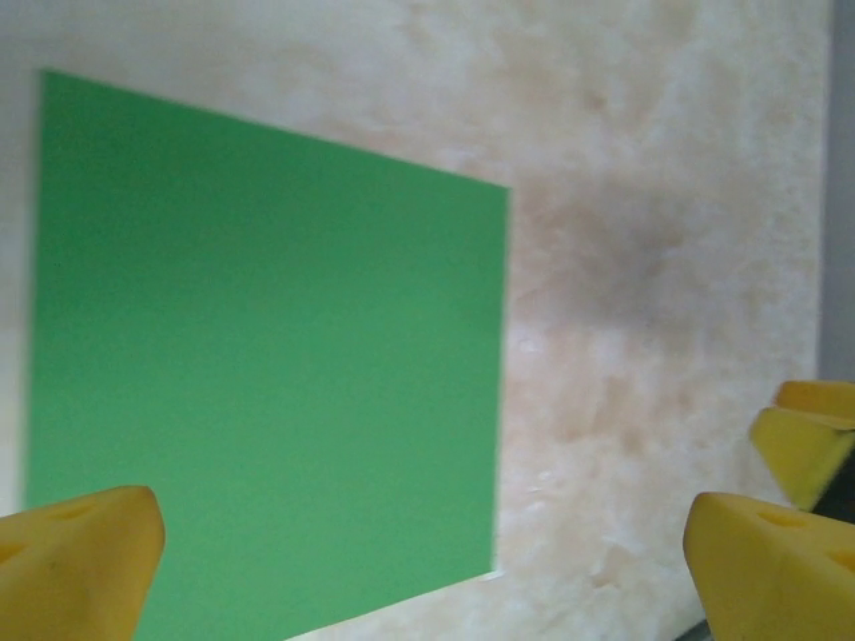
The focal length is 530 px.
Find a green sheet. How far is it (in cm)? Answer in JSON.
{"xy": [269, 303], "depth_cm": 19.5}
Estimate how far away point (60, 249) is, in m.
0.156
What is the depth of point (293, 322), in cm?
20.0
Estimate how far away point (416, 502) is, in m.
0.237
